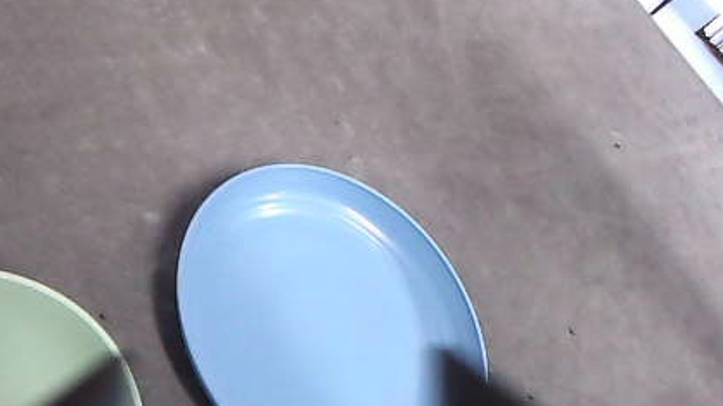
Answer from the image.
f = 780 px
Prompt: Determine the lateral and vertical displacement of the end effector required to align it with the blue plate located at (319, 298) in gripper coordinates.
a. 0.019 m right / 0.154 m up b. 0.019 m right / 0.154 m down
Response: b

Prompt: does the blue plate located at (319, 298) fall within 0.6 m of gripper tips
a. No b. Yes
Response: b

